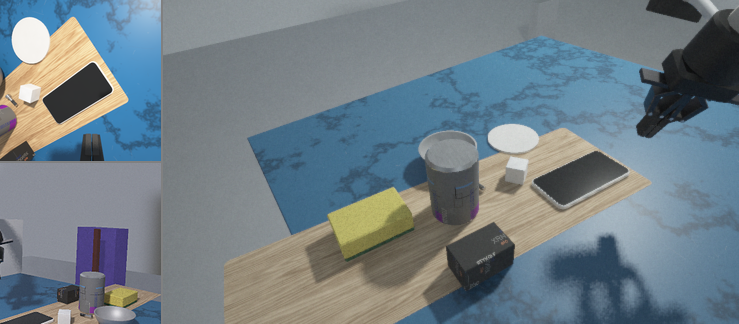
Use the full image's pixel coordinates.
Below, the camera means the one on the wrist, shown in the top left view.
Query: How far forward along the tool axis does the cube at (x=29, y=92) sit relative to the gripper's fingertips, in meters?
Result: 0.118 m
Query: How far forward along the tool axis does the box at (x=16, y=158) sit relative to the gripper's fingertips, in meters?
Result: 0.070 m
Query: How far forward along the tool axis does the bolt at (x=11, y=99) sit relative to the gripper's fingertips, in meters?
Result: 0.149 m
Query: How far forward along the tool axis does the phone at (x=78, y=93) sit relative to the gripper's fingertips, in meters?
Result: 0.116 m
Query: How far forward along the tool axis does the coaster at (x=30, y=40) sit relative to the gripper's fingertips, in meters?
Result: 0.180 m
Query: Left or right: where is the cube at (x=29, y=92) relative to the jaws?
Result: left
